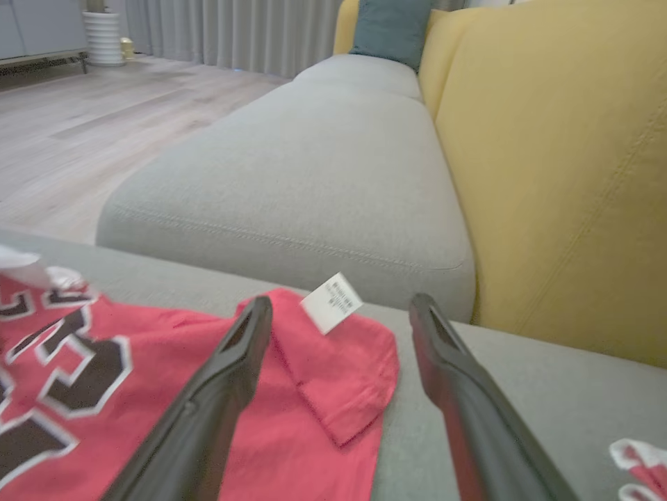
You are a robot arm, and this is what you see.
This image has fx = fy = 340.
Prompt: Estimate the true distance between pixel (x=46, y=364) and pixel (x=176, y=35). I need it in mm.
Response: ~3991 millimetres.

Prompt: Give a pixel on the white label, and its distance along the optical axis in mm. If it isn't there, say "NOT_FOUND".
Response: (x=330, y=301), 212 millimetres

